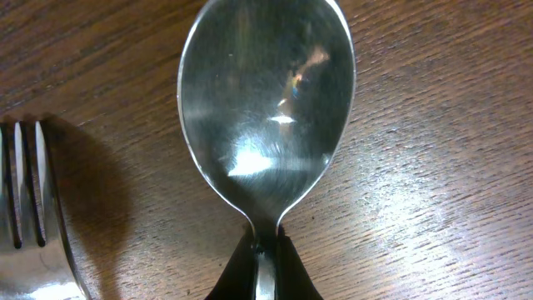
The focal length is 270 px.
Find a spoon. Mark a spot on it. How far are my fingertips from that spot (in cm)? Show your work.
Where the fingertips would meet: pixel (263, 248), depth ≈ 9.5 cm
Spoon: pixel (266, 108), depth ≈ 7.5 cm
Forward = object depth − fingertip depth = 7.5 − 9.5 = -2.0 cm
Right of the fingertips ≈ 0.1 cm
Down from the fingertips ≈ -4.6 cm
Total distance = √(forward² + right² + down²) = √((-2.0)² + 0.1² + (-4.6)²) = 5.0 cm
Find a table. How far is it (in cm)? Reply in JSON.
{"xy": [433, 167], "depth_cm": 8.7}
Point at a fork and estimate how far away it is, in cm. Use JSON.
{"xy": [26, 208], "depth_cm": 8.3}
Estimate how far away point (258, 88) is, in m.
0.07
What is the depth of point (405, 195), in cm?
9.1
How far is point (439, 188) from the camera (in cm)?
9.1
